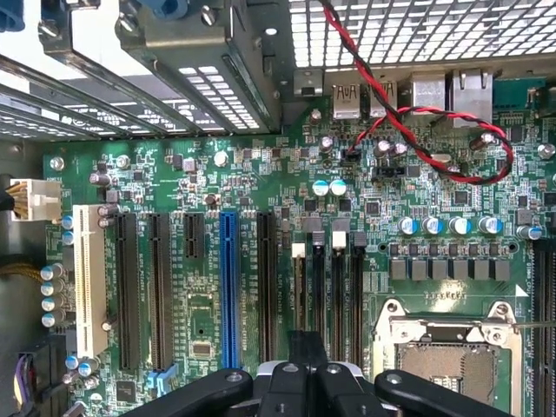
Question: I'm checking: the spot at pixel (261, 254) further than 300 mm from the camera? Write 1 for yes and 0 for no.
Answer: 0

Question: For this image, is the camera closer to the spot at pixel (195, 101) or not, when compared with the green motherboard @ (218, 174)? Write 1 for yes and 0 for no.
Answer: 1

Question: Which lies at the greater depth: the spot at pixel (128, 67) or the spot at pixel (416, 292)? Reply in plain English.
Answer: The more distant is the spot at pixel (416, 292).

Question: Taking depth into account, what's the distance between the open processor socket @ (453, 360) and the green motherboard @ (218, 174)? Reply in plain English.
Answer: Looks like 163 mm.

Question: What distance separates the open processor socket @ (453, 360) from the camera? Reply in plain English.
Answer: Close to 182 mm.

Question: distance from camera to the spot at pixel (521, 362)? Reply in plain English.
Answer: I'd say 179 mm.

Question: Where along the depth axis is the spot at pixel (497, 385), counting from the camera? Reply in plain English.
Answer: I'd say 181 mm.

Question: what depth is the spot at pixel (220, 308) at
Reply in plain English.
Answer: That's 196 mm.

